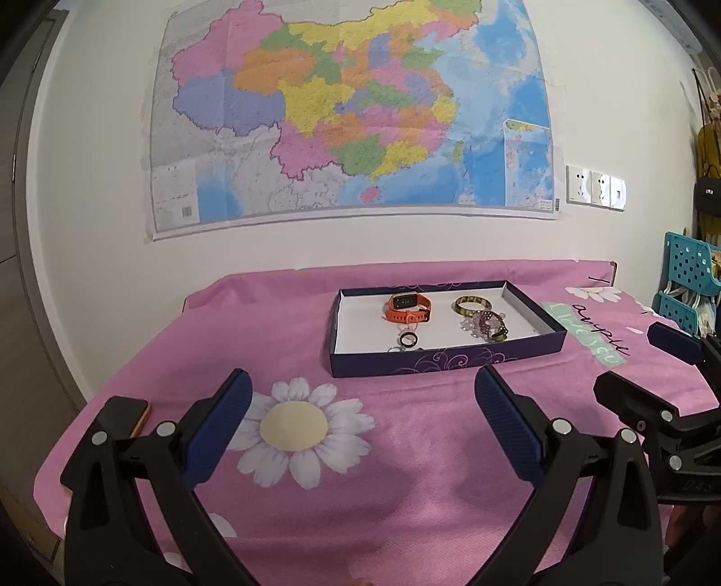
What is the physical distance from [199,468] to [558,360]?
0.365 m

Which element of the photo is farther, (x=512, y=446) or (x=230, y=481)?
(x=230, y=481)

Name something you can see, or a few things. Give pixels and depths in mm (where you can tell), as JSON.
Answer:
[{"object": "shallow purple box lid", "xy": [444, 359], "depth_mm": 284}, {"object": "pink daisy-print cloth", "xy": [388, 510], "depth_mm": 145}, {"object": "small black ring", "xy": [409, 341]}, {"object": "teal basket rack", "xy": [687, 280]}]

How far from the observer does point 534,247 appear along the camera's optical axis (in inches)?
20.74

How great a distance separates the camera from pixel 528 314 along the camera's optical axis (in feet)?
1.226

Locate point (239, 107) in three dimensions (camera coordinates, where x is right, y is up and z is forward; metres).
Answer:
(-0.242, 0.361, 0.421)

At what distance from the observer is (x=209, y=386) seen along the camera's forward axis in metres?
0.269

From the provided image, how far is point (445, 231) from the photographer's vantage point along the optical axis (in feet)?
1.697

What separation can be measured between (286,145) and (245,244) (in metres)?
0.211

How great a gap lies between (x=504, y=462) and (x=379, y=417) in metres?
0.119

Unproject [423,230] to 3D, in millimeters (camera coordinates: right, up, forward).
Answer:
(118, 117, 516)

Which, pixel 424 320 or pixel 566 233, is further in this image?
pixel 566 233

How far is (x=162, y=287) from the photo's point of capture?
548 millimetres

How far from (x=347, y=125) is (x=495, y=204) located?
327 millimetres

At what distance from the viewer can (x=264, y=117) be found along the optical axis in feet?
1.417

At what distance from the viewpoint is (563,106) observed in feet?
1.320

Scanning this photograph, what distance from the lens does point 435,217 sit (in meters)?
0.508
